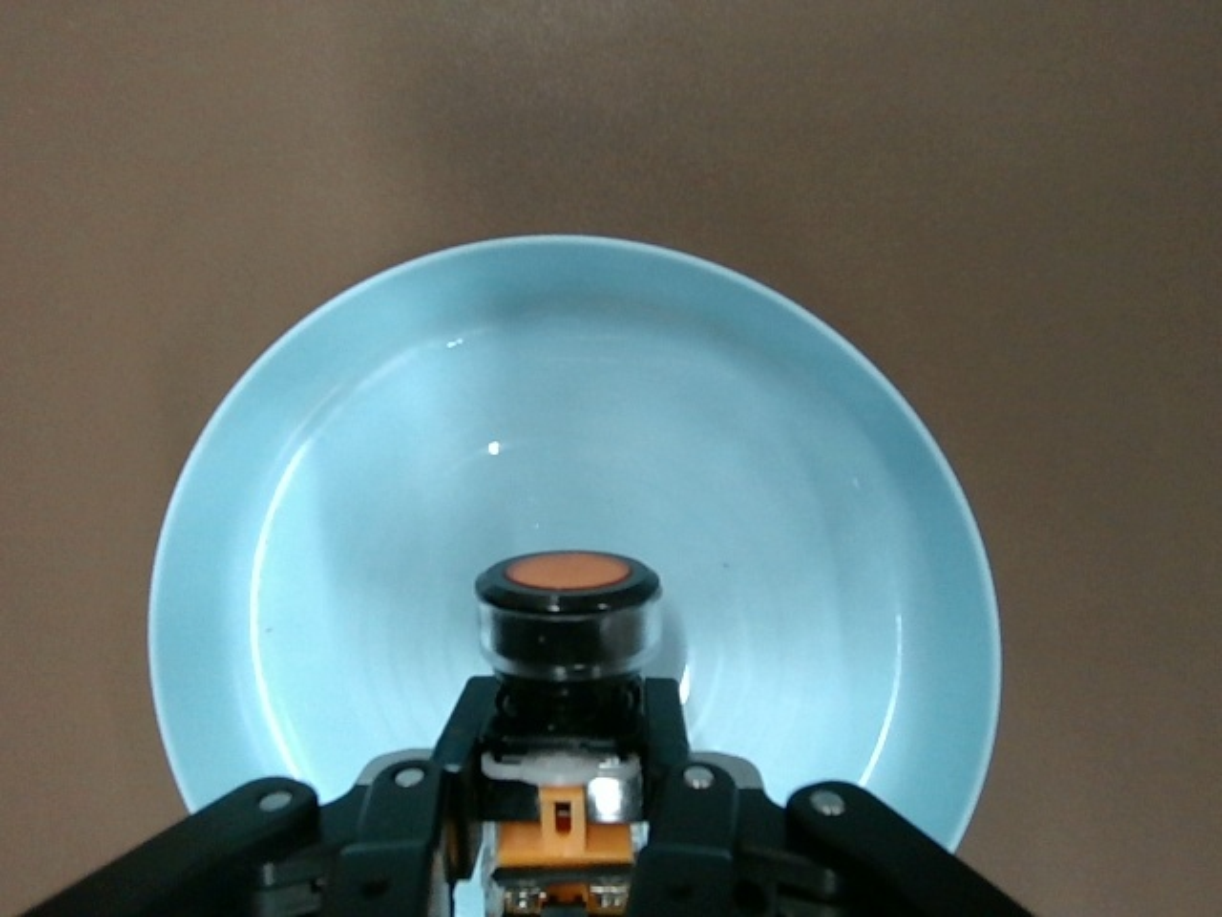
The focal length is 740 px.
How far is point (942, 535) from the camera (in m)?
0.156
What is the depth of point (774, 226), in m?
0.165
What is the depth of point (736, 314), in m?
0.155
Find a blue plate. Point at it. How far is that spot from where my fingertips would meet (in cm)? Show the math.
Where the fingertips would meet: at (570, 746), depth ≈ 16.4 cm
Blue plate: at (510, 396), depth ≈ 16.7 cm
Ahead = object depth - fingertip depth = 16.7 - 16.4 = 0.3 cm
Right of the fingertips ≈ -1.4 cm
Down from the fingertips ≈ -7.8 cm
Straight-line distance = √(ahead² + right² + down²) = √(0.3² + (-1.4)² + (-7.8)²) = 7.9 cm
